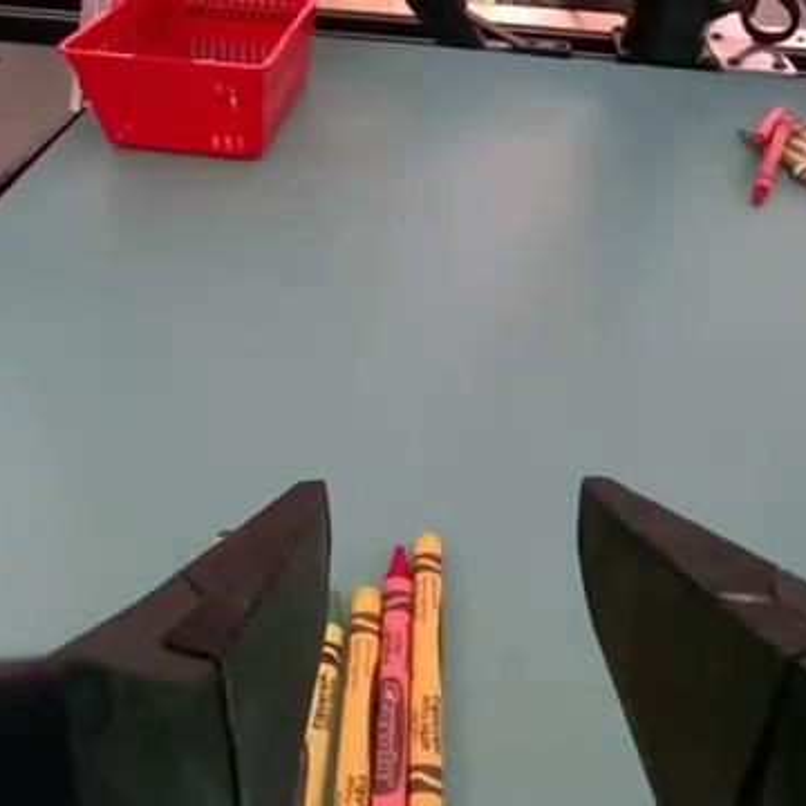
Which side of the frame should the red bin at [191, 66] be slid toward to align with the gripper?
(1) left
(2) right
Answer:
(2) right
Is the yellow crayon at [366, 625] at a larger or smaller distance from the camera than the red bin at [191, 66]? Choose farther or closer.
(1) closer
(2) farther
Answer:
(1) closer
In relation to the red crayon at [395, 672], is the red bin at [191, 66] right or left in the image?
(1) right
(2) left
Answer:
(2) left
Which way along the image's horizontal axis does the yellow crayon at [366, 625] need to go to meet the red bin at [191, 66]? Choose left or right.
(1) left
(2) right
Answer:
(1) left
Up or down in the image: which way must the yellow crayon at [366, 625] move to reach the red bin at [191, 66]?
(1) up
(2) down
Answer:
(1) up
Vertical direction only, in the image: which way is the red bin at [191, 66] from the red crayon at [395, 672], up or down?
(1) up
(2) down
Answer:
(1) up
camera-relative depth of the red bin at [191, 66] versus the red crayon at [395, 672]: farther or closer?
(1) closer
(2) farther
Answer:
(2) farther
